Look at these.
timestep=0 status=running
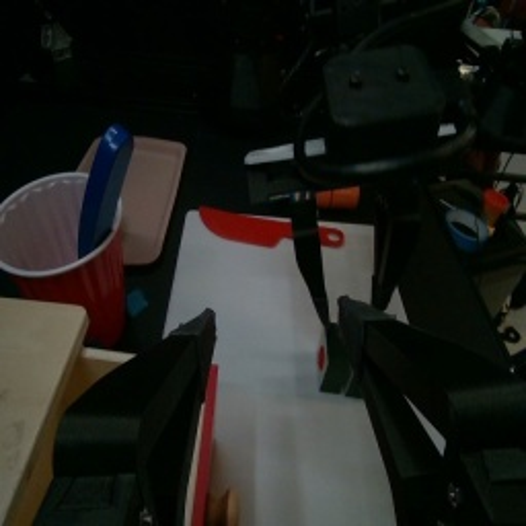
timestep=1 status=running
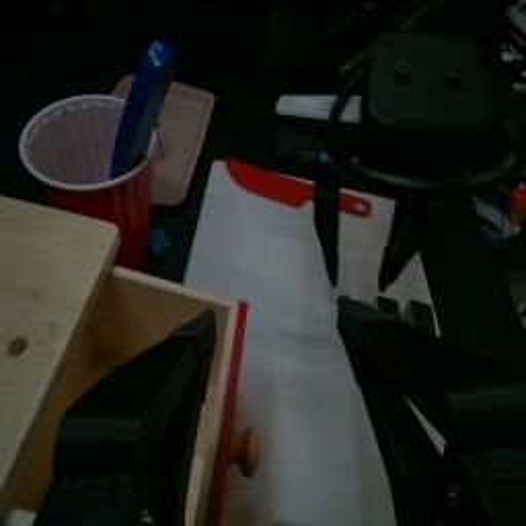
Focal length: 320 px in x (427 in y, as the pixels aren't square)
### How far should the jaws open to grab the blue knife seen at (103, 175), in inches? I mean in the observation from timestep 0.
1

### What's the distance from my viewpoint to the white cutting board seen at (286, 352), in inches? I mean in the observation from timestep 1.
11

